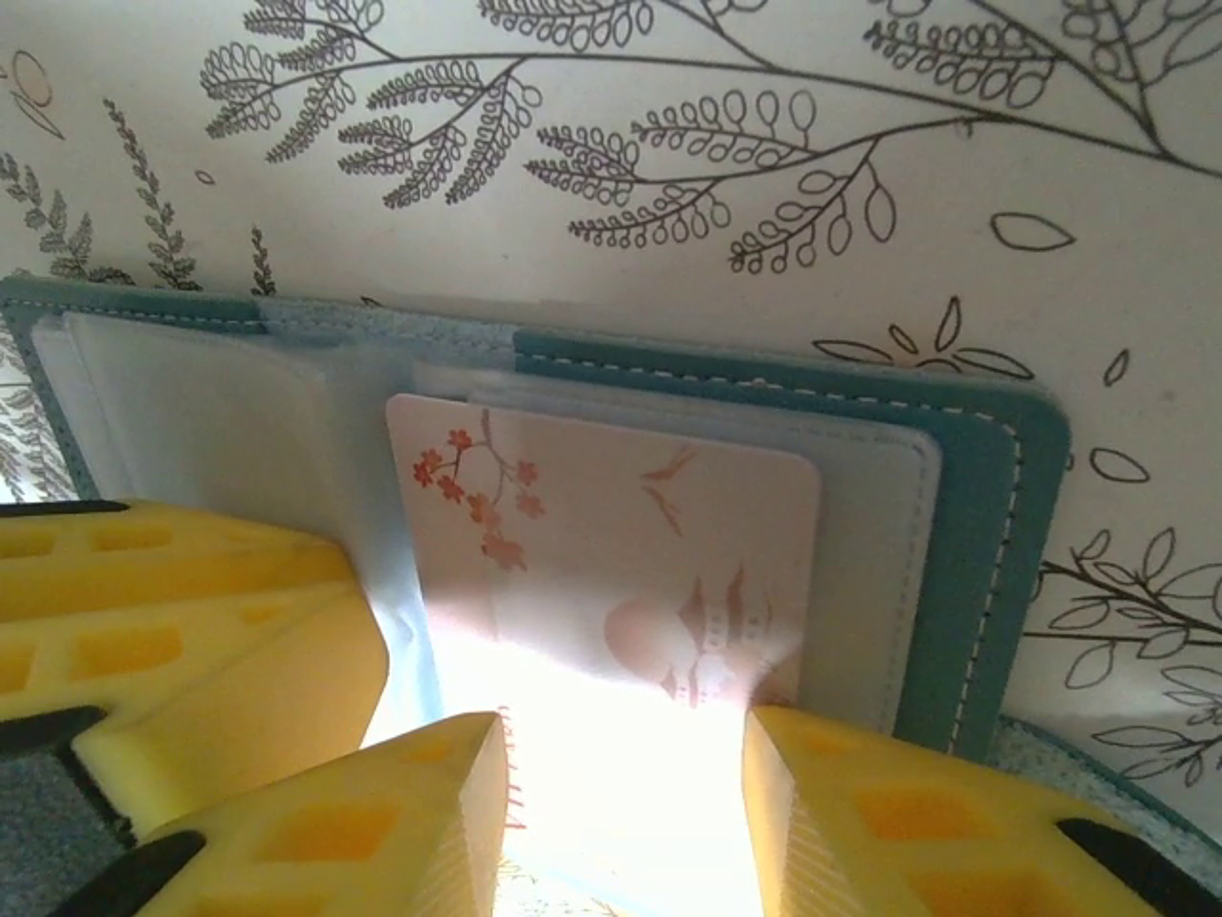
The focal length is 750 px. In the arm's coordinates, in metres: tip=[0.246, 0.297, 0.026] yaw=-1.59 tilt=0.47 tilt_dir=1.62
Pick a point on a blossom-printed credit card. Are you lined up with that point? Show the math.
Blossom-printed credit card: at (617, 574)
Going straight down, the gripper lands at: (650, 702)
Error right in the picture ≈ -0.004 m
Error up in the picture ≈ 0.020 m
Picture right, in the arm's axes = (cos(yaw), sin(yaw)) = (cos(-1.59), sin(-1.59)) = (-0.019, -1.000)
Picture up, in the arm's axes = (-sin(yaw), cos(yaw)) = (1.000, -0.019)
Move = error right * picture right + error up * picture up = -0.004 * (-0.019, -1.000) + 0.020 * (1.000, -0.019) = (0.020, 0.004) m
New position = tip + move = (0.246, 0.297) + (0.020, 0.004) = (0.266, 0.301) m
Length of the move = sqrt(0.020^2 + 0.004^2) = 0.02040 m
Lined up (within 0.02 m)? 0.02040 >= 0.02, so no
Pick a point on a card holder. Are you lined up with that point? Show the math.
Card holder: at (999, 438)
Going straight down, the gripper lands at: (650, 702)
Error right in the picture ≈ 0.034 m
Error up in the picture ≈ 0.043 m
Picture right, in the arm's axes = (cos(yaw), sin(yaw)) = (cos(-1.59), sin(-1.59)) = (-0.019, -1.000)
Picture up, in the arm's axes = (-sin(yaw), cos(yaw)) = (1.000, -0.019)
Move = error right * picture right + error up * picture up = 0.034 * (-0.019, -1.000) + 0.043 * (1.000, -0.019) = (0.042, -0.035) m
New position = tip + move = (0.246, 0.297) + (0.042, -0.035) = (0.288, 0.262) m
Length of the move = sqrt(0.042^2 + (-0.035)^2) = 0.055 m
Lined up (within 0.02 m)? 0.055 >= 0.02, so no
